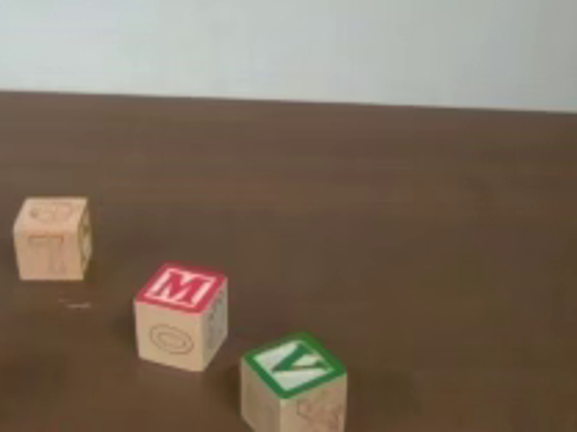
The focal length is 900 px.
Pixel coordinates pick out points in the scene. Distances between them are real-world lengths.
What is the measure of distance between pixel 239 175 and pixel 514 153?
17.3 centimetres

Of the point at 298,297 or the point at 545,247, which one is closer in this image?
the point at 298,297

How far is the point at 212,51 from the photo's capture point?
0.611m

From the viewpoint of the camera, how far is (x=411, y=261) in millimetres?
454

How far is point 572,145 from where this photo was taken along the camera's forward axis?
1.878ft

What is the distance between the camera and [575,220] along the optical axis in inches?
19.38

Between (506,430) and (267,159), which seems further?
(267,159)

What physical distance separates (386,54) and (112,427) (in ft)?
1.134

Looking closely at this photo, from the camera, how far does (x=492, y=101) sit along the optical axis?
0.616 meters

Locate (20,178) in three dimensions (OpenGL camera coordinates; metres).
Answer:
(-0.157, 0.022, -0.524)

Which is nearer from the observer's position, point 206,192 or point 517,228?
point 517,228

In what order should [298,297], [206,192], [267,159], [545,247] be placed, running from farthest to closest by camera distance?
[267,159], [206,192], [545,247], [298,297]

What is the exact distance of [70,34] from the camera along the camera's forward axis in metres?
0.611

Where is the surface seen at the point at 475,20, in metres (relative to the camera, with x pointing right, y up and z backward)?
(0.122, 0.128, -0.588)

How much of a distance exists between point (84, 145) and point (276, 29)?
14.9 centimetres

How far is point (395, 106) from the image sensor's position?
24.42 inches

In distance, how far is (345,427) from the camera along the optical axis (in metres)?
0.351

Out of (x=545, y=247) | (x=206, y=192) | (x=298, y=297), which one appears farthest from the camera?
(x=206, y=192)

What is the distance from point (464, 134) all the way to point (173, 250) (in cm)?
22.5

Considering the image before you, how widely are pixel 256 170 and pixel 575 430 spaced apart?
0.254 metres

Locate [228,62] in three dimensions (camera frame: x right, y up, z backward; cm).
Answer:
(-4.1, 10.5, -61.4)

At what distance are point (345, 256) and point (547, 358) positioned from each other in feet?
0.376

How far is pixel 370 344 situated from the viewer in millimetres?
395
